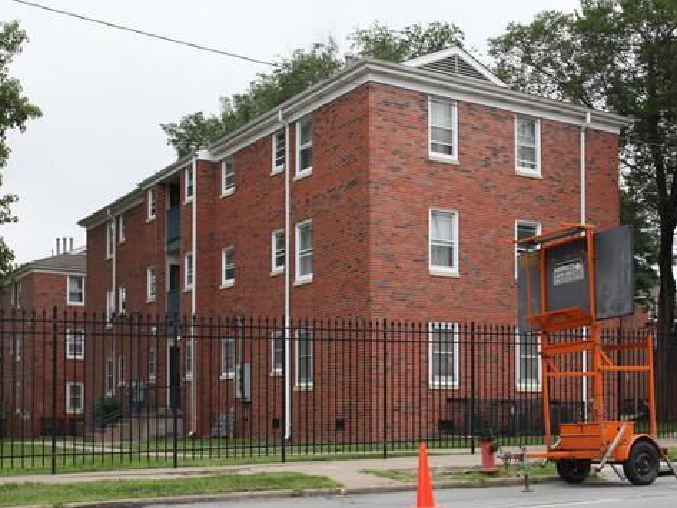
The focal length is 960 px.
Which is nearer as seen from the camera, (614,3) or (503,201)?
(503,201)

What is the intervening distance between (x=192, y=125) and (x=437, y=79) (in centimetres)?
2852

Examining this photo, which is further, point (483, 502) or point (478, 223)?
point (478, 223)

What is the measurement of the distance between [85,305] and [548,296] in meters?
34.7

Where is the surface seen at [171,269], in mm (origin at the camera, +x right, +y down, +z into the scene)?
(-6411, 602, 36550)

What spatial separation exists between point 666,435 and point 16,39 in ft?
70.1

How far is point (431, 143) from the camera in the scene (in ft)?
85.4

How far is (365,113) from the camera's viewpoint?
24.8 m

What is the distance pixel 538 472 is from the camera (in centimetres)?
1569

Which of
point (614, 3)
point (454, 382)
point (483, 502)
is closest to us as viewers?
point (483, 502)

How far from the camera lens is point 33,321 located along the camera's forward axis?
45.1 ft

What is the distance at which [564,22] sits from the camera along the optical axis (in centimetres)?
3586

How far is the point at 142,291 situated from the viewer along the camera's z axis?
38107mm

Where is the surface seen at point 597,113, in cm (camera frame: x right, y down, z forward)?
(774, -419, 2862)

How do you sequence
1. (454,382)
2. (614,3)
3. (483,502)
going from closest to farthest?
1. (483,502)
2. (454,382)
3. (614,3)

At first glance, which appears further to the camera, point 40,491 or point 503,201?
point 503,201

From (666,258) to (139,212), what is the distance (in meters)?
20.8

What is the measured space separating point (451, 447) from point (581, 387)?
19.2 feet

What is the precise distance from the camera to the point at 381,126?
2482 centimetres

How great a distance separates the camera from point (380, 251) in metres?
24.3

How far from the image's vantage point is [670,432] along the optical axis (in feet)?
78.6

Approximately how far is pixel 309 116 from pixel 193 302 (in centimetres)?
843

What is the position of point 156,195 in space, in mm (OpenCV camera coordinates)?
(-7059, -2280, 37061)
